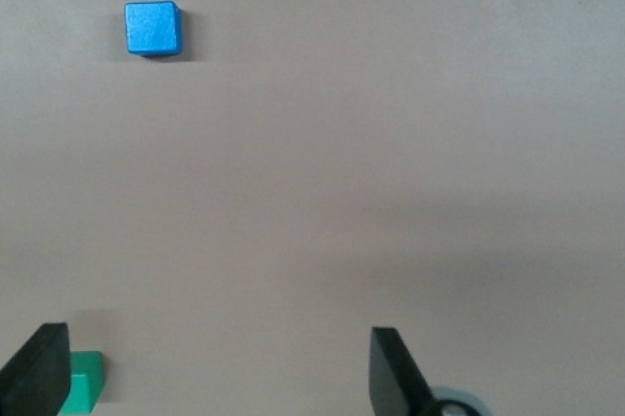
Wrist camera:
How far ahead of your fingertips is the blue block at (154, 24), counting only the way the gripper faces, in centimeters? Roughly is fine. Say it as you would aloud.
Thirty-seven centimetres.
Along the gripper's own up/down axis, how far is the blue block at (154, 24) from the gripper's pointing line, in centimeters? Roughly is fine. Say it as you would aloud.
Up fifteen centimetres.
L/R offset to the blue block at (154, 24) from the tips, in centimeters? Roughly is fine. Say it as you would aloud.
Left nine centimetres.
